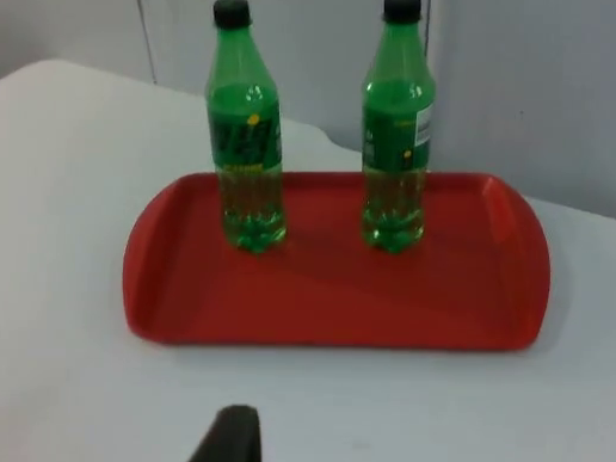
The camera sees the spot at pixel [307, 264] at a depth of 69.5 centimetres.
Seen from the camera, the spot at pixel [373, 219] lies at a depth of 69.9 centimetres.
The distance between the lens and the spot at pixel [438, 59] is 77.4 centimetres.
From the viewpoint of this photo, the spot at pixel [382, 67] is 60.4 centimetres away.
